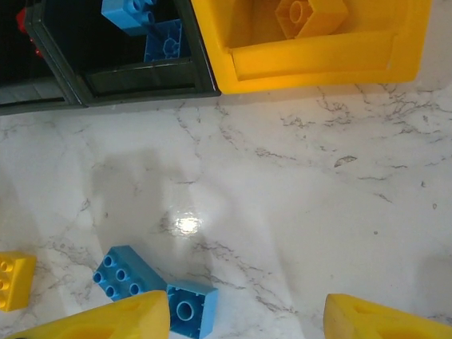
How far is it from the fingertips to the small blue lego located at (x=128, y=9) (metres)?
About 0.221 metres
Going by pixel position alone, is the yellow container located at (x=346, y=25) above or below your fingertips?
Above
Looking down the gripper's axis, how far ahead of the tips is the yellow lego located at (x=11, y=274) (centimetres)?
About 14.8 centimetres
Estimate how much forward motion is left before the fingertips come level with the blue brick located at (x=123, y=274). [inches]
About 4.6 inches
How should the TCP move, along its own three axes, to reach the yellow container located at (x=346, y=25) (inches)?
Right: 2.7 inches / up: 3.3 inches / forward: 6.8 inches
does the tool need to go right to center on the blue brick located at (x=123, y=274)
No
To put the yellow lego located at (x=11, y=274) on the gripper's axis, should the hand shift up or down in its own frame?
Down
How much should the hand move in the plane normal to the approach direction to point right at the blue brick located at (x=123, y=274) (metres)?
Left: 0.094 metres / down: 0.087 metres
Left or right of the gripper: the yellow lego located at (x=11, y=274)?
Left
